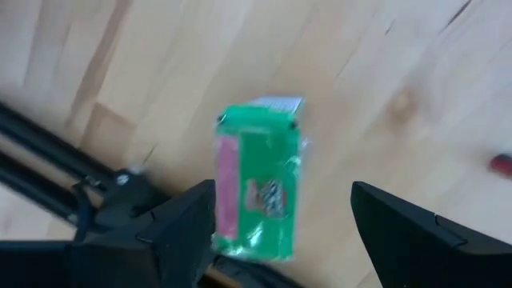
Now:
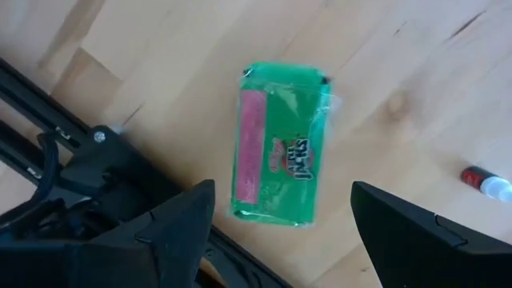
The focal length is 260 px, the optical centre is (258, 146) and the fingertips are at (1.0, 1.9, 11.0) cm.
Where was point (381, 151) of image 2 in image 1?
[395, 152]
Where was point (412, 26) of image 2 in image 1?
[402, 21]
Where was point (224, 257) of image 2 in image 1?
[252, 278]
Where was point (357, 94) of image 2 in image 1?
[358, 99]
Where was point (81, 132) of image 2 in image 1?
[107, 177]
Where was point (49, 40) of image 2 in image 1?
[71, 101]
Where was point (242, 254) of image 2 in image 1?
[272, 272]
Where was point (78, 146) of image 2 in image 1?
[106, 190]
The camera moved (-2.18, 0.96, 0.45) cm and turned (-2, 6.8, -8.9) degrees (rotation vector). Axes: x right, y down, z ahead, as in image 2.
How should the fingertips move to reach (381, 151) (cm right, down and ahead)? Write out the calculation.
Match in image 1: (395, 152)
Lens distortion: small
Corrected for the turn = (395, 152) rotated by (2, -6.8, 8.9) degrees = (356, 161)
Shift in x = 356 − 381 = -25 px
Pixels from centre = 356 − 258 = 98 px
Depth = (focal length × move right − pixels from centre × move ahead) ÷ shift = (260 × (-2.18) − 98 × 0.45) ÷ (-25) = (-566.8 − 44.1) ÷ (-25) = -610.9 ÷ (-25) = 24.4 cm
Right of the camera = (x − centre x) × depth ÷ focal length = (381 − 258) × 24.4 ÷ 260 = 11.5 cm
Down from the camera = (y − centre y) × depth ÷ focal length = (151 − 146) × 24.4 ÷ 260 = 0.5 cm
From the fingertips = (right, down, depth) − fingertips = (11.5, 0.5, 24.4) − (1.0, 1.9, 11.0) = (10.5, -1.4, 13.4) cm
If I closed now, would that point be between the fingertips? no
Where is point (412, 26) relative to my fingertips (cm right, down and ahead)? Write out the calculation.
Match in image 1: (402, 21)
Lens distortion: small
Corrected for the turn = (402, 21) rotated by (2, -6.8, 8.9) degrees = (383, 38)
Shift in x = 383 − 412 = -29 px
Pixels from centre = 383 − 258 = 125 px
Depth = (focal length × move right − pixels from centre × move ahead) ÷ shift = (260 × (-2.18) − 125 × 0.45) ÷ (-29) = (-566.8 − 56.25) ÷ (-29) = -623.05 ÷ (-29) = 21.5 cm
Right of the camera ≈ 12.9 cm
Down from the camera ≈ -10.1 cm
From the fingertips = (right, down, depth) − fingertips = (12.9, -10.1, 21.5) − (1.0, 1.9, 11.0) = (11.9, -12.0, 10.5) cm
If I closed now, would that point be between the fingertips? no
